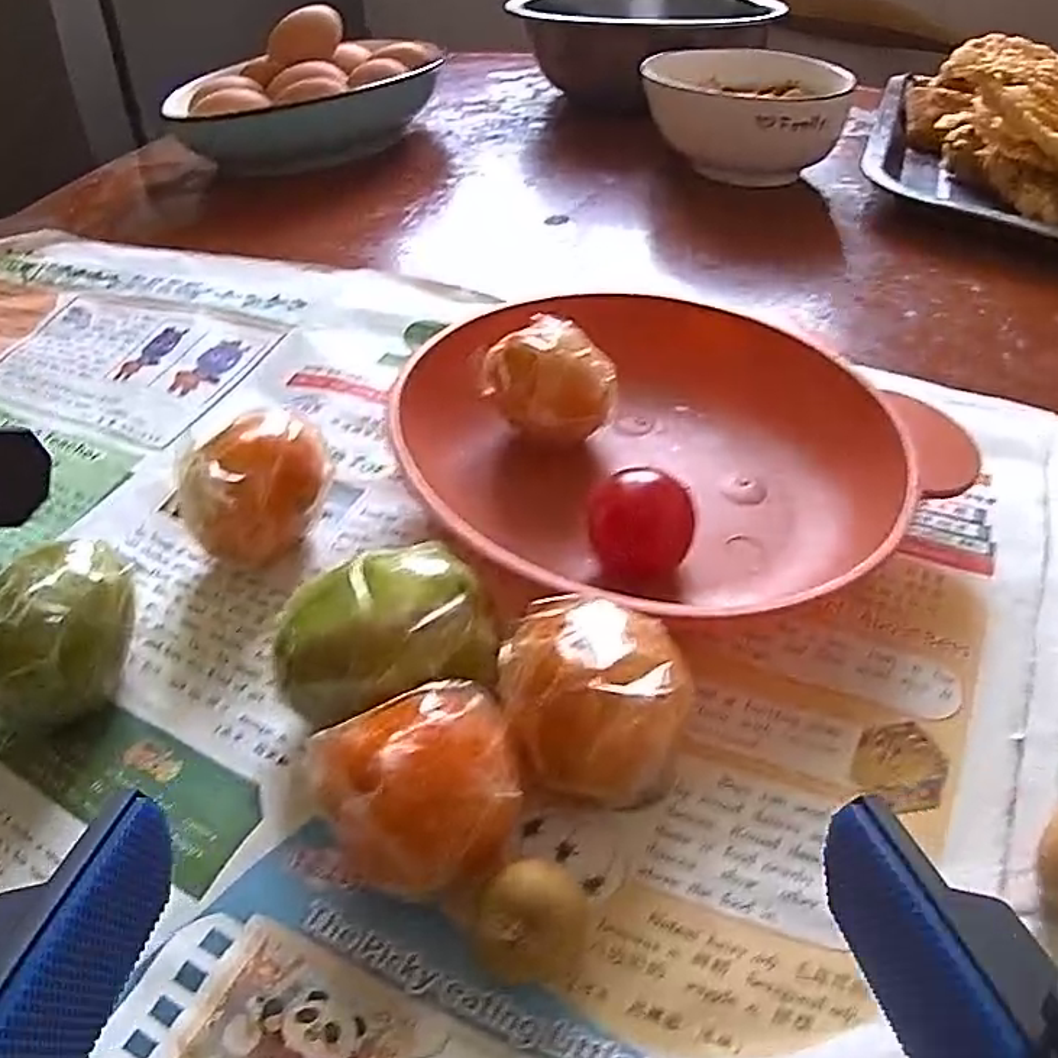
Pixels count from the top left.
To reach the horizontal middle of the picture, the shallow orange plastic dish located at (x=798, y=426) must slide left.
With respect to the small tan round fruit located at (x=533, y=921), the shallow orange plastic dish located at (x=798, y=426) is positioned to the right in the frame.
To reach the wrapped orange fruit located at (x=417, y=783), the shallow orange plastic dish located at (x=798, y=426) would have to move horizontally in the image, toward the left.
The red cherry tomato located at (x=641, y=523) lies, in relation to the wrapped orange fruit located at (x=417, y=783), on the right side of it in the image.
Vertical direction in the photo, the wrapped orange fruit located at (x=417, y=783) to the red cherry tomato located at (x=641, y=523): up.
